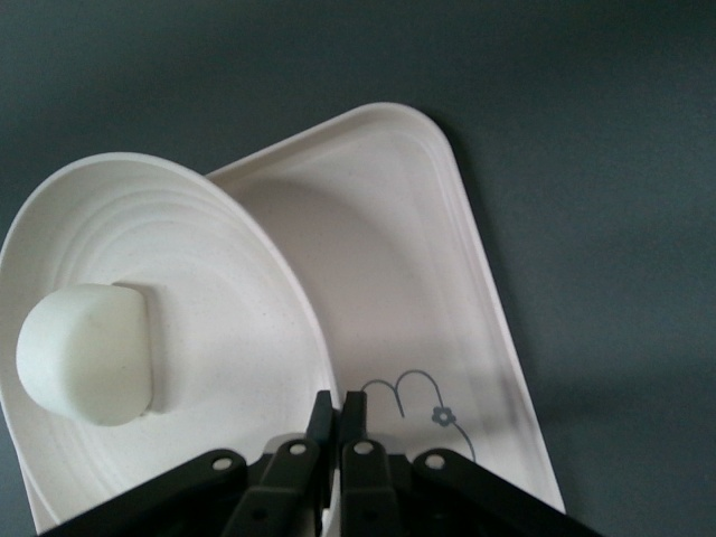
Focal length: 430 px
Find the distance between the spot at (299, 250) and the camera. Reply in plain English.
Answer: Close to 0.220 m.
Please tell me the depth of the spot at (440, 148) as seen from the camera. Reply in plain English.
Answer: Roughly 0.195 m.
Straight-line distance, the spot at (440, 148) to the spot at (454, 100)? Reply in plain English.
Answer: ~0.025 m
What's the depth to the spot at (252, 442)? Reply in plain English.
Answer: The camera is 0.185 m from the spot at (252, 442).
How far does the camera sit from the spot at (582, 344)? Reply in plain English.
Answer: Approximately 0.188 m.
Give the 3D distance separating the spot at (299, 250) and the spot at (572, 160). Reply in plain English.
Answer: 0.133 m
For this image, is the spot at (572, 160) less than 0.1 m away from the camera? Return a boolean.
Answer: false
